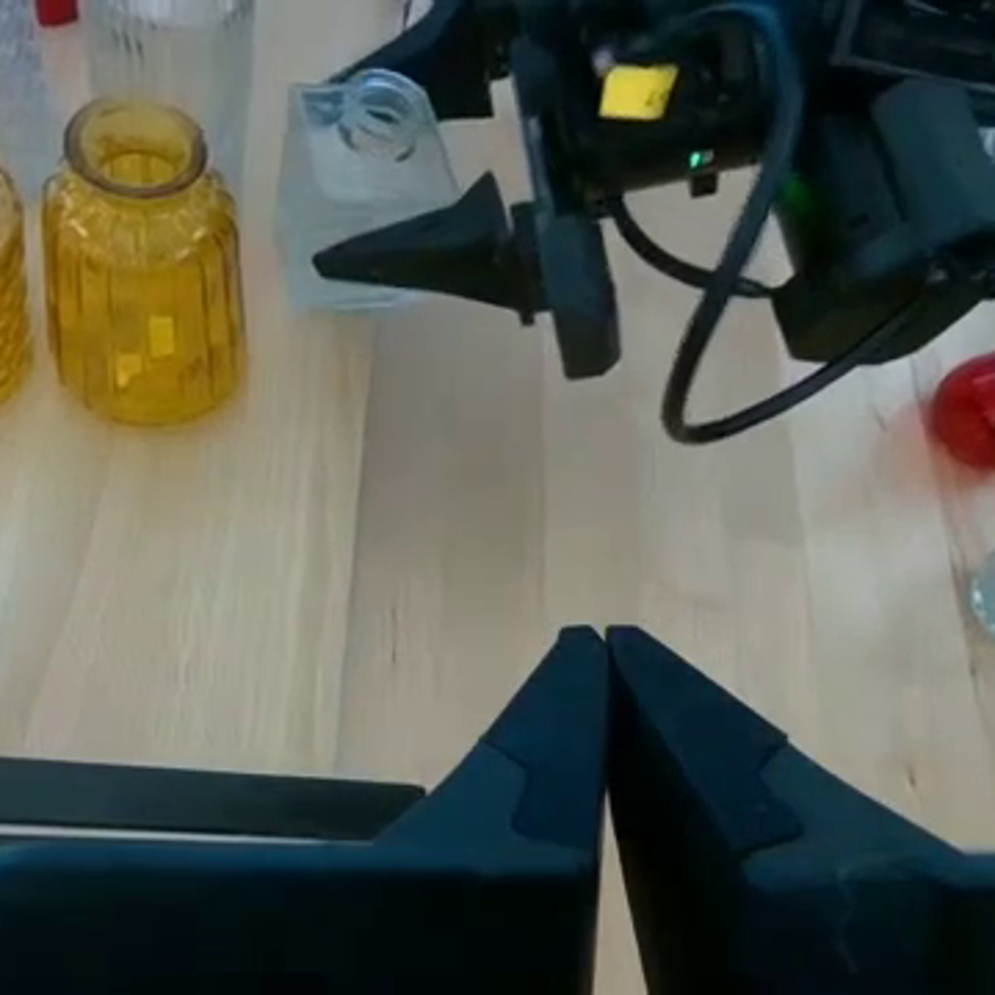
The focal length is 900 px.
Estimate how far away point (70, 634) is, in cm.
28.5
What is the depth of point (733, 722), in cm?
7.8
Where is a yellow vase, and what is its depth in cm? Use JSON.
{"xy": [139, 211], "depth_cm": 23.8}
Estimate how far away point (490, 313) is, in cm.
45.3
